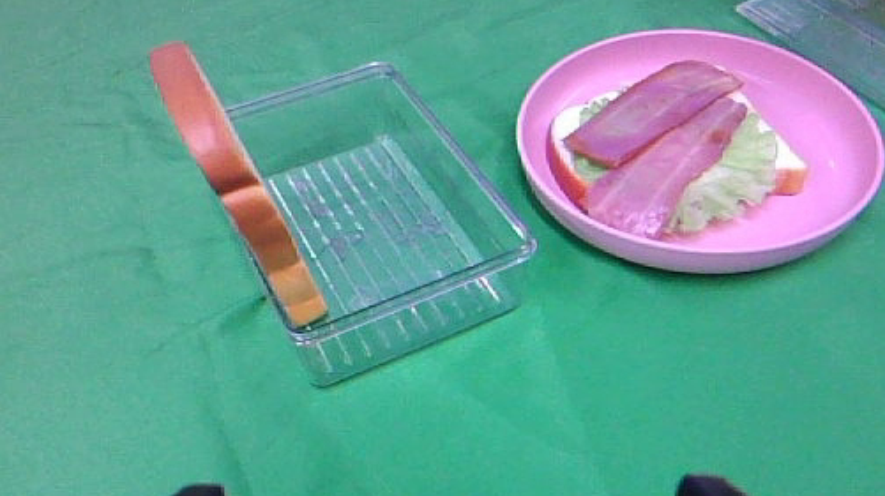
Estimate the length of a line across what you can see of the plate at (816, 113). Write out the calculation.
Physical size ≈ 20.7 cm
Edges: (516, 131), (883, 172)
Size in pixels = √((883 - 516)² + (172 - 131)²) = 369 px
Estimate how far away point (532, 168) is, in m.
0.503
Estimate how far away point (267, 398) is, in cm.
44.2
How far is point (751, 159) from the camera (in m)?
0.503
